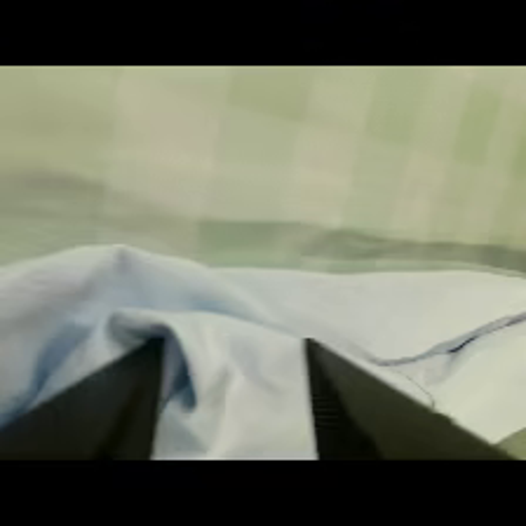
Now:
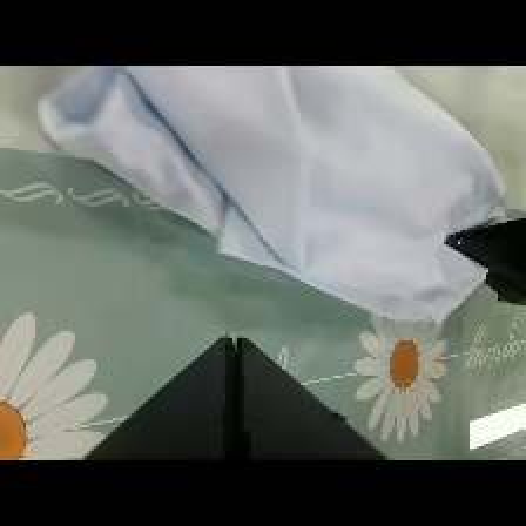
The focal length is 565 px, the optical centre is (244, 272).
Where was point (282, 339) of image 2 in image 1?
out of view
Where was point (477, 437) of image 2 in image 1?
out of view
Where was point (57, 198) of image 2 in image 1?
out of view
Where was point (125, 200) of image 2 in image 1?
out of view
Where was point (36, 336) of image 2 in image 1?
out of view
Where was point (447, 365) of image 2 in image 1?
out of view
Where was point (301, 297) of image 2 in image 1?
out of view
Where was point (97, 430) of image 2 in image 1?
out of view
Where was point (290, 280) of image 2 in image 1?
out of view
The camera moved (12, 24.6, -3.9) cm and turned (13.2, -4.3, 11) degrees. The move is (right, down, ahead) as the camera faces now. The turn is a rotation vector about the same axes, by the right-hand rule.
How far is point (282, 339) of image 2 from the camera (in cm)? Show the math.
Match in image 1: out of view, so can't triangulate
Depth by eye ≈ 36.7 cm
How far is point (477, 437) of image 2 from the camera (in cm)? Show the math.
Match in image 1: out of view, so can't triangulate
Depth by eye ≈ 52.4 cm
